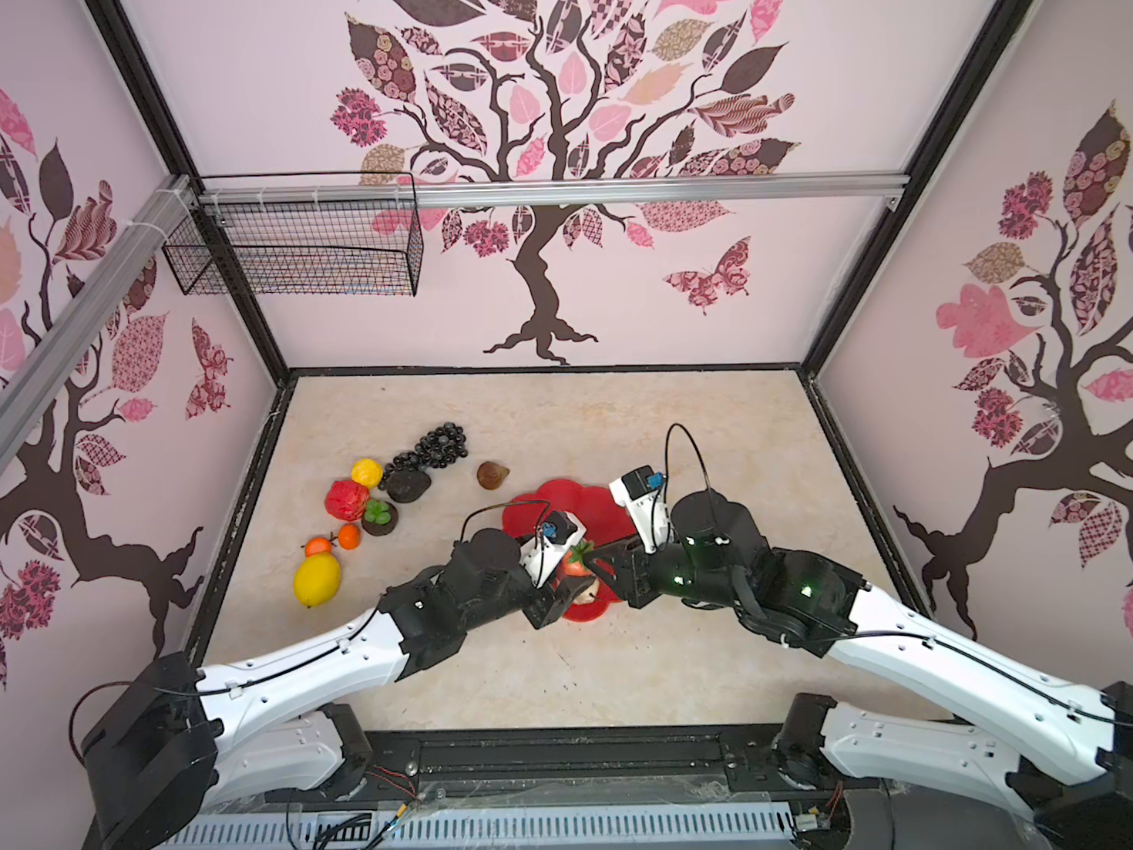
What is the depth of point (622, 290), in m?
1.15
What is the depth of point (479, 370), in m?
1.27
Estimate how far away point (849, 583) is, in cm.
50.4
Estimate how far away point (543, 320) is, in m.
1.20
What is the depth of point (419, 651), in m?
0.56
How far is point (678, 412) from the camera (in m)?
1.17
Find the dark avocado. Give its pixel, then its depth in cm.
(405, 486), 98.5 cm
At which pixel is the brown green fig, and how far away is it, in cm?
(489, 475), 101.6 cm
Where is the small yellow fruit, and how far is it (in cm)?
(368, 472), 101.1 cm
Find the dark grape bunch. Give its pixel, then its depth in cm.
(445, 445), 105.8 cm
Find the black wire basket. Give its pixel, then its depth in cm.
(225, 250), 100.2 cm
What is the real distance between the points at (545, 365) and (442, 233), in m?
0.38
